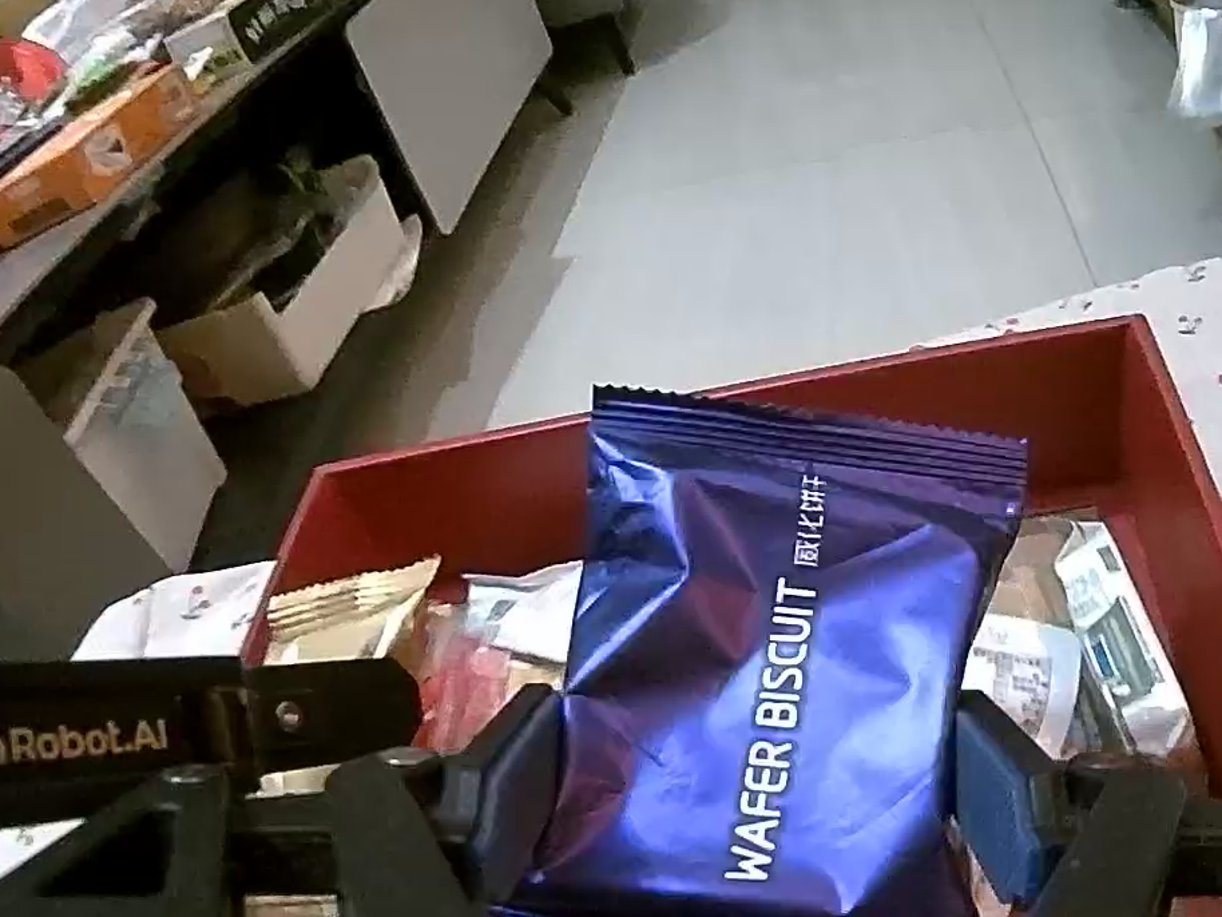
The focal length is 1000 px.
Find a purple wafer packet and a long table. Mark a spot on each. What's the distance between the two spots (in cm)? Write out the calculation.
Purple wafer packet: at (778, 687), depth ~ 13.9 cm
Long table: at (100, 237), depth ~ 54.9 cm
Offset across the image ~ 47.5 cm
Depth offset = 54.9 - 13.9 = 41.0 cm
Straight-line distance = sqrt(offset across the image**2 + depth offset**2) = sqrt(47.5**2 + 41.0**2) = 62.7 cm
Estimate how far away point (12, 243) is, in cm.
57.4
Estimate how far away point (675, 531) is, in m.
0.152
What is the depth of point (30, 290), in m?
0.482
